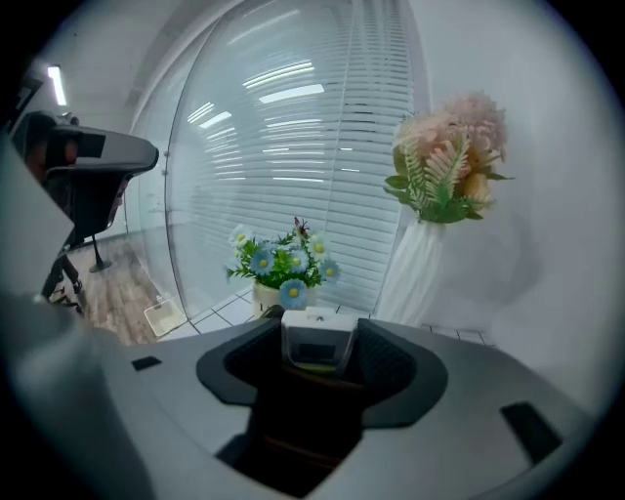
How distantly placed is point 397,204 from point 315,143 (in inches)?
9.02

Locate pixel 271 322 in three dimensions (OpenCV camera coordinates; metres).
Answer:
(-0.030, 0.052, 0.094)

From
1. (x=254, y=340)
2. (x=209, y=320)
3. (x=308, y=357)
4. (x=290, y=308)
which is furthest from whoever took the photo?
(x=209, y=320)

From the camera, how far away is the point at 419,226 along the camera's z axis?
0.494 ft

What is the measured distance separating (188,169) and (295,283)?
72.2 cm

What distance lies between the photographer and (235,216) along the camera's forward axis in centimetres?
43.3

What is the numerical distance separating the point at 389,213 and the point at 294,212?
8.61 inches

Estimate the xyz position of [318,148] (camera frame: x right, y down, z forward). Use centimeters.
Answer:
(0.9, -22.7, 30.2)

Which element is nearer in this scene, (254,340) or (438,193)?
(254,340)

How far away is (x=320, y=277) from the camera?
0.687 ft

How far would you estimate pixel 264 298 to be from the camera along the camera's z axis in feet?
0.769

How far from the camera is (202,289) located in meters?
0.627

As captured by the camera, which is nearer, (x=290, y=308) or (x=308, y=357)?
(x=308, y=357)

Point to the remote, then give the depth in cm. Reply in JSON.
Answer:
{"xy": [317, 345], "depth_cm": 9.1}

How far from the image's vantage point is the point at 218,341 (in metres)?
0.062

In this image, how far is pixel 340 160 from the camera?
11.50 inches

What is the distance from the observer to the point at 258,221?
0.405m

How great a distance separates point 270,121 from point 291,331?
1.549 feet
